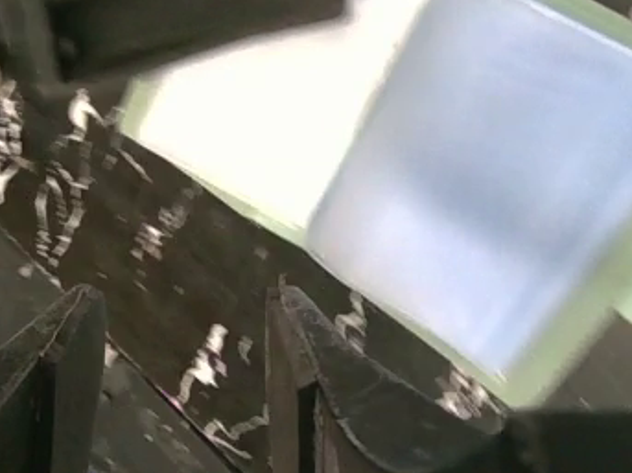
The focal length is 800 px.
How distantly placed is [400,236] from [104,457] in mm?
185

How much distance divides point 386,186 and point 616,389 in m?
0.081

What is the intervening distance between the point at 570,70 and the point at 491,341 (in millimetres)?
76

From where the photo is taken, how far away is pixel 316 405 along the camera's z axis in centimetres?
8.7

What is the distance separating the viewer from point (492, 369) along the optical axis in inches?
9.09

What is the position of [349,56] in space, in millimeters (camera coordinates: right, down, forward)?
(9, -52, 230)

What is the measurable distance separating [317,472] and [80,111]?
24.9cm

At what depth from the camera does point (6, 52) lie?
16.3 centimetres

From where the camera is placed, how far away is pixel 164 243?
0.292 m

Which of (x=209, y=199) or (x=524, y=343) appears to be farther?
(x=209, y=199)

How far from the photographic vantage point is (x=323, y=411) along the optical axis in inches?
3.36

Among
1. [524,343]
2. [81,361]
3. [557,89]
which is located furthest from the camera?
[524,343]

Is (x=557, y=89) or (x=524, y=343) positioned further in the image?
(x=524, y=343)

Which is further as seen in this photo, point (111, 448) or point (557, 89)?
point (111, 448)

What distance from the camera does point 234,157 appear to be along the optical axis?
25.3 cm

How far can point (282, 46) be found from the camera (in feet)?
0.774

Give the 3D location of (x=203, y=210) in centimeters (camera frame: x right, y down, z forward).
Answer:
(-4.0, -0.9, 27.8)

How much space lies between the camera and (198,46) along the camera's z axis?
187mm

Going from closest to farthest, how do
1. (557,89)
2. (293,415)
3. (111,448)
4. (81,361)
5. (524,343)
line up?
(293,415) < (81,361) < (557,89) < (524,343) < (111,448)

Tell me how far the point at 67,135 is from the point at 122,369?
9.8 centimetres

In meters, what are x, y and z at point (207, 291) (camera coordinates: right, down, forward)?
(-0.040, 0.020, 0.287)

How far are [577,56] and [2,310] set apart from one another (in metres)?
0.272

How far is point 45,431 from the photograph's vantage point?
0.092 metres
